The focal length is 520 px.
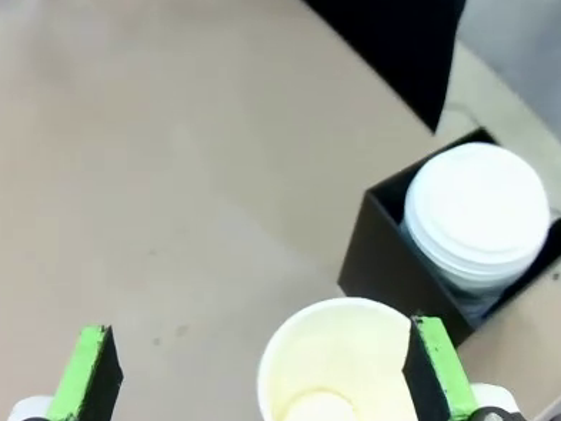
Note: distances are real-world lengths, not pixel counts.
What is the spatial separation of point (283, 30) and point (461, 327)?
435 mm

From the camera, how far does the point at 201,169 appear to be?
496 millimetres

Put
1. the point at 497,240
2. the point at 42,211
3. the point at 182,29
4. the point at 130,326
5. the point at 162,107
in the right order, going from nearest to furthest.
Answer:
the point at 497,240 < the point at 130,326 < the point at 42,211 < the point at 162,107 < the point at 182,29

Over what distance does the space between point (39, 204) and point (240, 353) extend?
24.4 cm

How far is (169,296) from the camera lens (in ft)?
1.406

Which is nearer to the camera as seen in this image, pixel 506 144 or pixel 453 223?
pixel 453 223

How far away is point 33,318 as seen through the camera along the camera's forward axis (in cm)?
41.2

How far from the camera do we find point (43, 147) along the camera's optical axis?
1.659ft

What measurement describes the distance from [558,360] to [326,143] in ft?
1.002

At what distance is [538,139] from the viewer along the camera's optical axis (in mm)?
1732

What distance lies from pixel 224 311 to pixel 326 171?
0.548ft

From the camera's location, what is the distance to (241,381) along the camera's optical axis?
394 mm

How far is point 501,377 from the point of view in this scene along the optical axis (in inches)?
15.70

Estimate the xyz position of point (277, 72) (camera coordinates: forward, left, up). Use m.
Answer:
(0.564, 0.002, 0.153)

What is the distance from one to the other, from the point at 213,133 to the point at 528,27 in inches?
82.90

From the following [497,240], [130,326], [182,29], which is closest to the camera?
[497,240]

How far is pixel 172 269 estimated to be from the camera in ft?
1.449

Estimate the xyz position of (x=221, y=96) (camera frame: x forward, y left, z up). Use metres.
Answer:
(0.543, 0.062, 0.122)

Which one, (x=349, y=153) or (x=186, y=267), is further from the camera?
(x=349, y=153)

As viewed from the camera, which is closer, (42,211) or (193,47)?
(42,211)

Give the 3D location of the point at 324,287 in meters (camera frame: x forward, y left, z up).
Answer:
(0.437, -0.038, -0.065)

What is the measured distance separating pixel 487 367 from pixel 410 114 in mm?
271

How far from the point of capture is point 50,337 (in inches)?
15.92
